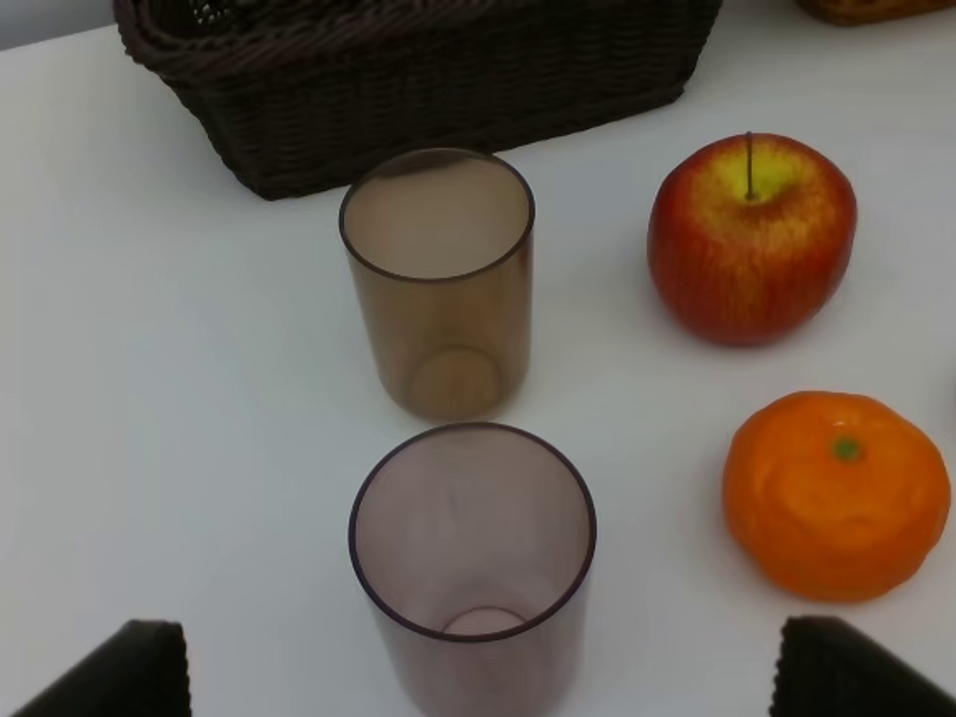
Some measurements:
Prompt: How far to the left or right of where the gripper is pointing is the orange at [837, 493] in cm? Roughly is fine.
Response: 13 centimetres right

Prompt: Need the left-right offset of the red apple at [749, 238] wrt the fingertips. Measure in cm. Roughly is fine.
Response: 12 centimetres right

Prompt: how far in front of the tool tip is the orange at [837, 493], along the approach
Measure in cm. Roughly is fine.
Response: About 21 centimetres

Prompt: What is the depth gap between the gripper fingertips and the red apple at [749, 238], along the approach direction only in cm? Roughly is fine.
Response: About 29 centimetres

